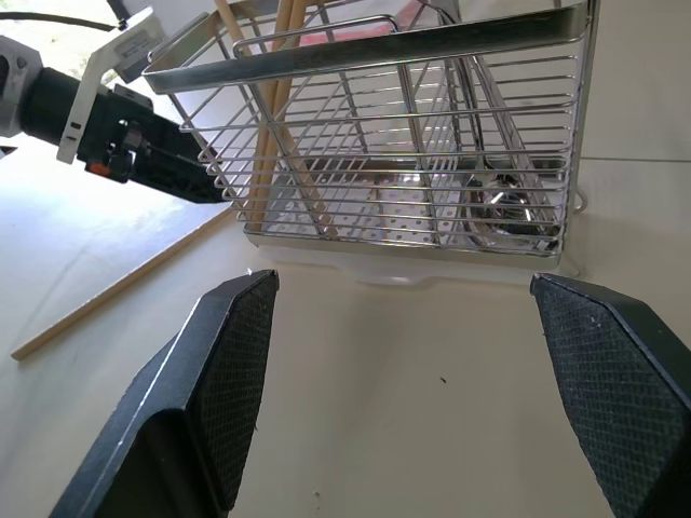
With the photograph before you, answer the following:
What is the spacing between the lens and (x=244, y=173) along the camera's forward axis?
257 millimetres

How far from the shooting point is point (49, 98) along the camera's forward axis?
275 millimetres

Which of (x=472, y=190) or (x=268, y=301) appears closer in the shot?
(x=268, y=301)

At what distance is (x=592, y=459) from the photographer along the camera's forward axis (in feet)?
0.25

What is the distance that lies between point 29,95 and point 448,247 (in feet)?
0.92

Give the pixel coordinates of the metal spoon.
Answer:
[500,208]

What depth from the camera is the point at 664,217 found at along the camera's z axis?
229 mm

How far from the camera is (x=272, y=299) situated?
99 mm

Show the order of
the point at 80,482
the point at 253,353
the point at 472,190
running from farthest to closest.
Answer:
the point at 472,190 → the point at 253,353 → the point at 80,482

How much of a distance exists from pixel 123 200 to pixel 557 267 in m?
0.41

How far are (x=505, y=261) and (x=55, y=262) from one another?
39.5cm

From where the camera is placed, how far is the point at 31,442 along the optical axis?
25.9cm

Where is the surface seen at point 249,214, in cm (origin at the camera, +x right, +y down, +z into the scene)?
(-6.2, -3.2, 29.6)

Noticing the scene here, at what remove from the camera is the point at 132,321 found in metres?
0.31

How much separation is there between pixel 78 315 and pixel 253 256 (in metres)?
0.15

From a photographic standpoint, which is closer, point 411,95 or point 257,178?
point 411,95

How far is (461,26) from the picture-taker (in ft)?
0.47

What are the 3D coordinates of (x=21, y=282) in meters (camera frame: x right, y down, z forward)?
(-0.297, 0.021, 0.392)
